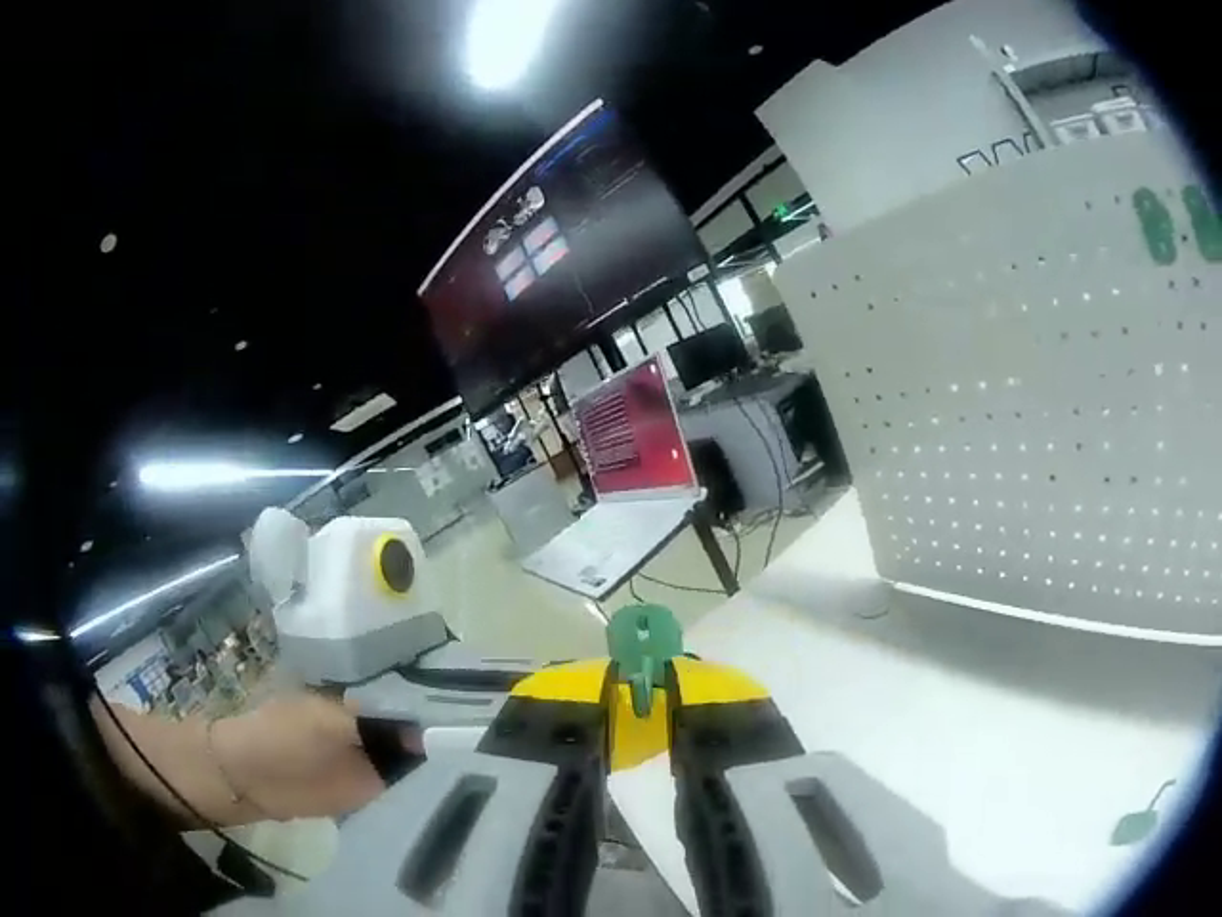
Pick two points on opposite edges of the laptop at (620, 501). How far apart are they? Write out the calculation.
Real span ≈ 36.8 cm
Opposite edges: (591, 596), (663, 370)
Span in the image = √((663 - 591)² + (596 - 370)²) = 237 px
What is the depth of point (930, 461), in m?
0.284
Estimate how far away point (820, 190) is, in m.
2.042
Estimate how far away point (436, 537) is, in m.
5.089
